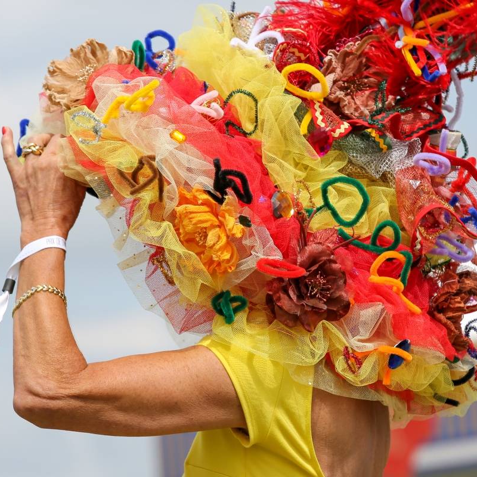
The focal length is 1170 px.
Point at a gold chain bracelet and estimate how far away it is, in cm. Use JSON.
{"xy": [36, 291], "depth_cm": 130.6}
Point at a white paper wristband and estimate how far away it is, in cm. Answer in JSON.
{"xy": [9, 289], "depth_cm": 136.3}
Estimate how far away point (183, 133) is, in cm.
132.7
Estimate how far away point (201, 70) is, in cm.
142.4
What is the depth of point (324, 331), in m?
1.340
